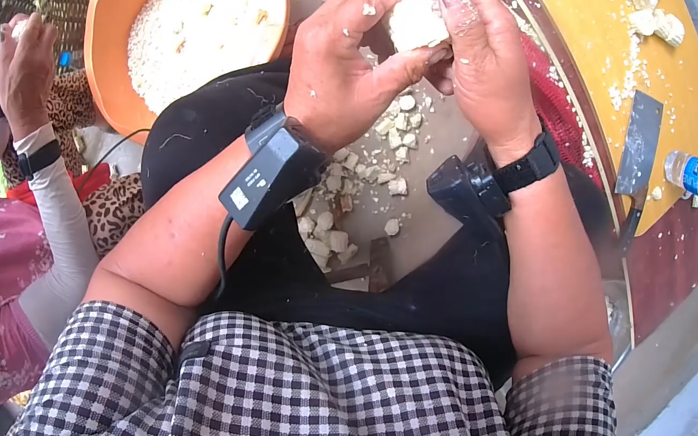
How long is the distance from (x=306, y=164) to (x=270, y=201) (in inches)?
1.19

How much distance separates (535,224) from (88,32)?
0.904m

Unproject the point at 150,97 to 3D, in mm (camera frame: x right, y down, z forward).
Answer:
(-481, -279, 649)

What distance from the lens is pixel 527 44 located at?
39.2 centimetres

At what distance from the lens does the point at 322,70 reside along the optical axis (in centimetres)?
17.2

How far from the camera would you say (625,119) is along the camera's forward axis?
388 millimetres

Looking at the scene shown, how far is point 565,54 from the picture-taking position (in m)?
0.378

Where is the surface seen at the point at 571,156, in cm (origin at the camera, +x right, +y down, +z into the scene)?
(38.3, -9.3, 46.4)

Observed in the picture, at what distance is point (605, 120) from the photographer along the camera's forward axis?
39.6 centimetres

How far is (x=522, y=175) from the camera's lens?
0.204 metres

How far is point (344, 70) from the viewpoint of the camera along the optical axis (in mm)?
176

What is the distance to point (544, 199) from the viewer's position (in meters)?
0.203

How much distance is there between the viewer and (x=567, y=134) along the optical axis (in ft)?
1.451

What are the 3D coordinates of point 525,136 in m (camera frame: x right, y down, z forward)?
(0.118, -0.051, 0.191)

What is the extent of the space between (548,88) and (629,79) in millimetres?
180
